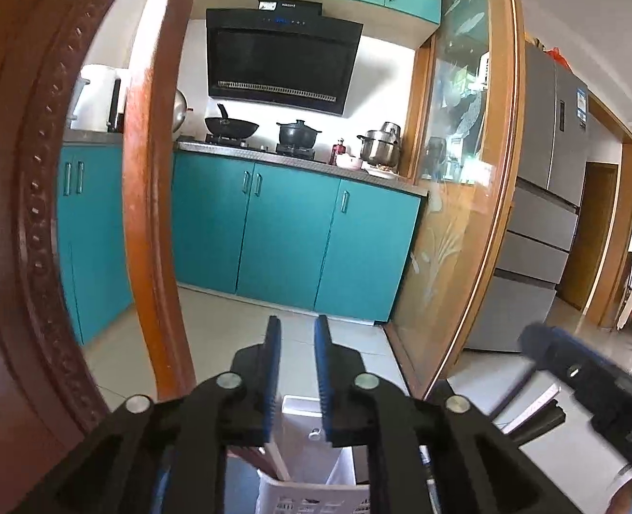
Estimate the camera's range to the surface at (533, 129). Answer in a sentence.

It's 112.2 cm away.

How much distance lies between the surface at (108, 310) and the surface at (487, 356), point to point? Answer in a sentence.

My estimate is 193.2 cm.

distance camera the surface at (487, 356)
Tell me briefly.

Roughly 146.3 cm.

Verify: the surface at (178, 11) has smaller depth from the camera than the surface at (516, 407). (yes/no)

yes

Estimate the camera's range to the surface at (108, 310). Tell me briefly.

96.5 cm from the camera.

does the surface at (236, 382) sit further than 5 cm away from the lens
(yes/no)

yes

